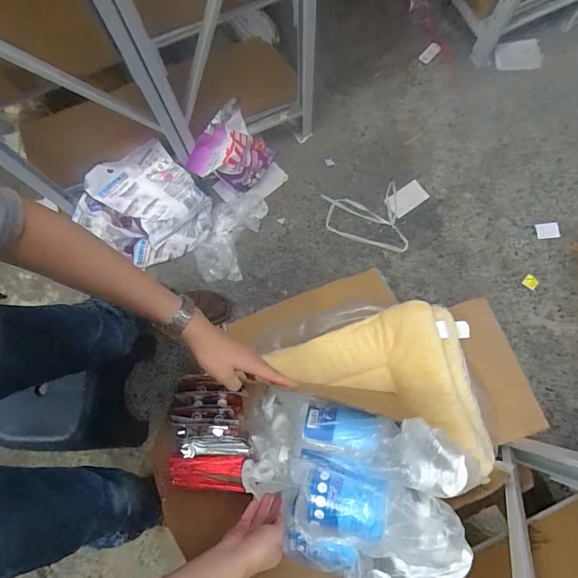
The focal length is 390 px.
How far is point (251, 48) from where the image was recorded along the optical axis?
3.584ft

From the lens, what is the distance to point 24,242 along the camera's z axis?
37.6 centimetres

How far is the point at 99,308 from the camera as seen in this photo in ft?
2.430

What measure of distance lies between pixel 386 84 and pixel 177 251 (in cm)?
91.5

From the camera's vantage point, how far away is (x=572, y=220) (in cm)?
123.7

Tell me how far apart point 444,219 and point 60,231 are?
1138 millimetres

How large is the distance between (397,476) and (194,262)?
3.058ft

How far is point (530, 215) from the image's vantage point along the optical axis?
1250mm

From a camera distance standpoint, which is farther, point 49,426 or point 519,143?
point 519,143

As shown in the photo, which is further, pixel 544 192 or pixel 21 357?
pixel 544 192

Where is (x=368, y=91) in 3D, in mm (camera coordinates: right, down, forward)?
(272, -677, 1348)

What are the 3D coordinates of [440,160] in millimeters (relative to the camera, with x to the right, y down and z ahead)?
(502, -424, 1296)

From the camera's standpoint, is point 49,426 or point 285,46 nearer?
point 49,426

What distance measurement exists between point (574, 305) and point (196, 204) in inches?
46.61

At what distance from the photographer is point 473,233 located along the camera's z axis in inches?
48.48

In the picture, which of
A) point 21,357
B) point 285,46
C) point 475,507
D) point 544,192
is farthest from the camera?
point 544,192

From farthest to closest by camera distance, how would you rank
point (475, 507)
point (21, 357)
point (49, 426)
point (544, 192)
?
point (544, 192), point (49, 426), point (475, 507), point (21, 357)

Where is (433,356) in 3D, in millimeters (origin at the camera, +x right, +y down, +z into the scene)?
(245, 116, 667)

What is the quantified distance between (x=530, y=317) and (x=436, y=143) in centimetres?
62.9

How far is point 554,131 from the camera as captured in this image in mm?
1321

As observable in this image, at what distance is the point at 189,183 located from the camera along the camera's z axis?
1205 mm

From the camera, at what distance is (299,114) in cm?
120.4

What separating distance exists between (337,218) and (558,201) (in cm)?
71.0
